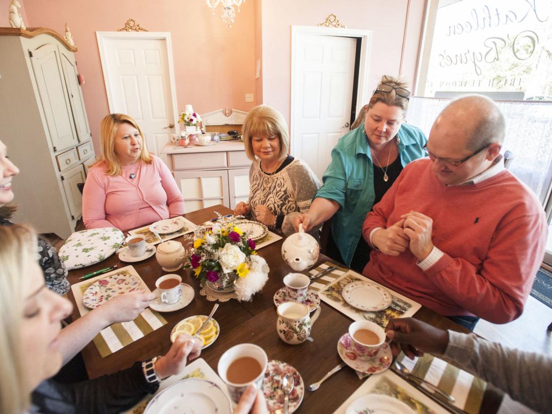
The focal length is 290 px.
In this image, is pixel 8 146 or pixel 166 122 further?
pixel 166 122

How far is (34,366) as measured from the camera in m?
0.47

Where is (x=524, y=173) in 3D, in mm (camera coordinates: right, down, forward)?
(2388, -322, 2815)

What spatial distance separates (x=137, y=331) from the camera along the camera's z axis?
89 centimetres

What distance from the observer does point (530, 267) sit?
0.91m

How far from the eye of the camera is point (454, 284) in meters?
0.95

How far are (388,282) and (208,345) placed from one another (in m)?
0.78

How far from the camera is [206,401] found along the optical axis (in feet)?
2.20

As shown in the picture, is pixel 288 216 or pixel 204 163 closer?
pixel 288 216

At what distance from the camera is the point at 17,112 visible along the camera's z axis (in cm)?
273

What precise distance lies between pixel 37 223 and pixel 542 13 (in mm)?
5396

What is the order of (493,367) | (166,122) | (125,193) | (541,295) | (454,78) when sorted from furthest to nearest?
(166,122)
(454,78)
(541,295)
(125,193)
(493,367)

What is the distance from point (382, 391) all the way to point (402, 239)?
544mm

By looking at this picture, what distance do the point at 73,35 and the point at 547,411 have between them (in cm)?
526

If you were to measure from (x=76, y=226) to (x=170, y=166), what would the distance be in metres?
1.39

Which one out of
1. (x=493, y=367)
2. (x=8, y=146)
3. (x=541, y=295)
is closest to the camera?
(x=493, y=367)

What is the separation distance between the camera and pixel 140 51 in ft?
13.1

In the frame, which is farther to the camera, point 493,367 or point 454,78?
point 454,78

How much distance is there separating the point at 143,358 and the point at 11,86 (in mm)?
3205

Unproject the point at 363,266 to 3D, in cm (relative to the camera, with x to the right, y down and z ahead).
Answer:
(51, 35, 169)

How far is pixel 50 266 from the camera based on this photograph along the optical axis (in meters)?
0.99

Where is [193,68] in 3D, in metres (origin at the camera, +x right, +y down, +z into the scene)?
(-1.20, -2.02, 4.19)

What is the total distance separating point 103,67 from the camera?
12.8ft
